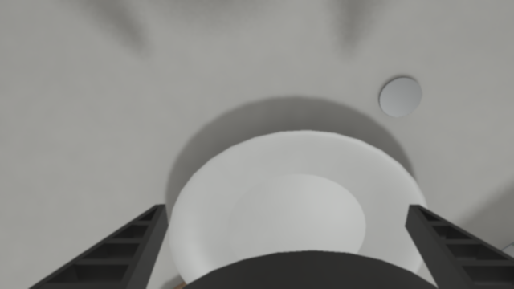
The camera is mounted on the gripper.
fingertip approach distance the coin at (400, 96) ... 71 mm
TCP correction for the spot at pixel (221, 76) ... 34 mm to the left; 41 mm up
fingertip approach offset of the plate at (294, 203) ... 72 mm
forward reach from the gripper tips to the spot at pixel (116, 151) ... 77 mm
tool tip to the spot at pixel (428, 98) along axis ... 73 mm
left or right from the fingertips to the coin at (400, 96) ... right
L/R of the plate at (294, 203) w.r.t. gripper ... right
